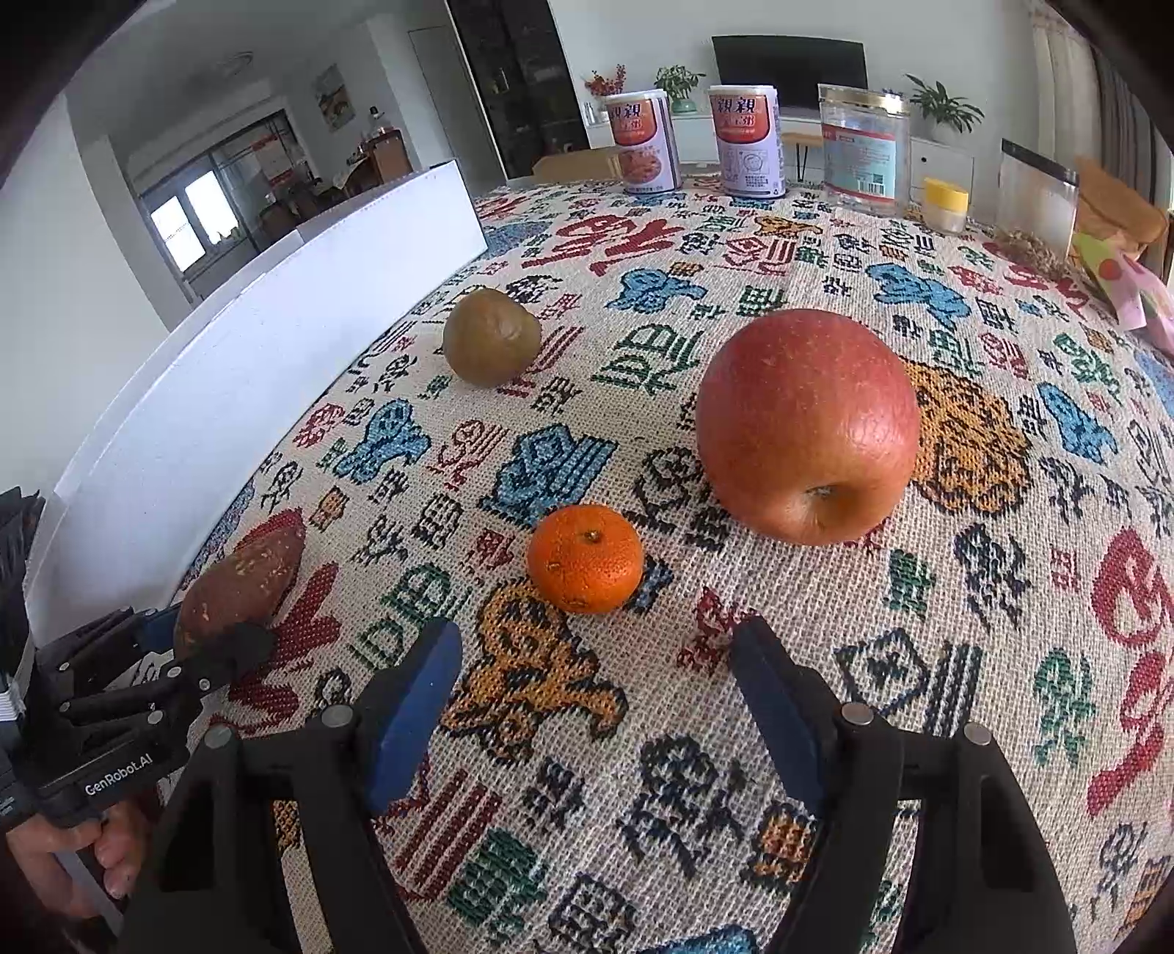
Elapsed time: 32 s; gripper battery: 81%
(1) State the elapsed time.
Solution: The elapsed time is 32 s.
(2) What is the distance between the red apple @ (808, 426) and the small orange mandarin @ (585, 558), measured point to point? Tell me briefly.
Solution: It's about 6.6 cm.
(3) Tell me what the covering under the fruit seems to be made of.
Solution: It seems to be made of woven fabric.
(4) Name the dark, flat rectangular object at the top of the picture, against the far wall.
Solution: It is a television.
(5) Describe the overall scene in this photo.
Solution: Several pieces of produce, including an apple and a mandarin, sit on a patterned cloth in a home. Black grippers with blue pads reach in from the bottom and left, and a hand is visible at the lower left. Cans and jars stand at the far end of the cloth, with a living area behind them.
